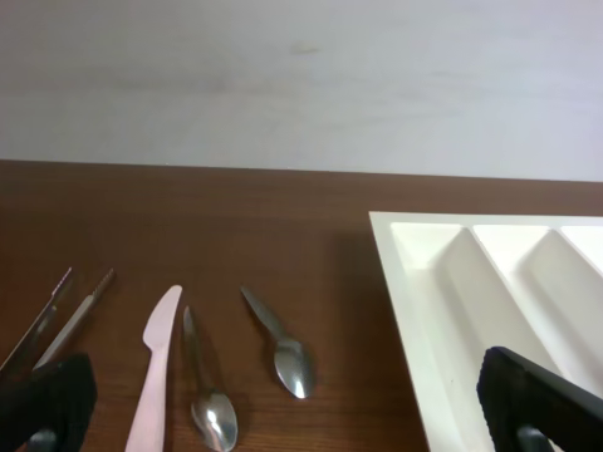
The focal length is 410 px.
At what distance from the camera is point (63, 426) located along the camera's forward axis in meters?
0.08

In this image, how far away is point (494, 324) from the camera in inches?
12.76

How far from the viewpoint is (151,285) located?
38.0cm

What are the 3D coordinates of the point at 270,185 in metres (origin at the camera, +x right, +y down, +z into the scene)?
(-0.044, -0.057, 0.574)

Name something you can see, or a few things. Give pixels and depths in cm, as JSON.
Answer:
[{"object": "pale knife", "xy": [158, 364], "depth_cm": 29.9}]

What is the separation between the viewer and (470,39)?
523 millimetres

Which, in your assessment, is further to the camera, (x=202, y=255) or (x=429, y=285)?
(x=202, y=255)

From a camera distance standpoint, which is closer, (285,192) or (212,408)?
(212,408)

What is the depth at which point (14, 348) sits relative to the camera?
309mm

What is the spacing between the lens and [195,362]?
0.30 m

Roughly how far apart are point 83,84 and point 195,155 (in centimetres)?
18.2

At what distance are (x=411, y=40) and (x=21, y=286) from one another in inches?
20.58

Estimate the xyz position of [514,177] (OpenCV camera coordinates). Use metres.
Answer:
(0.315, -0.072, 0.611)

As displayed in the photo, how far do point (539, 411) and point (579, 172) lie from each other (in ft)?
2.13

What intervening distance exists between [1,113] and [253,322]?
0.54 meters

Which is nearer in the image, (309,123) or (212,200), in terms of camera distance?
(212,200)

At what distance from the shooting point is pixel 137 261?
41.0 cm

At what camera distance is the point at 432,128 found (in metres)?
0.58
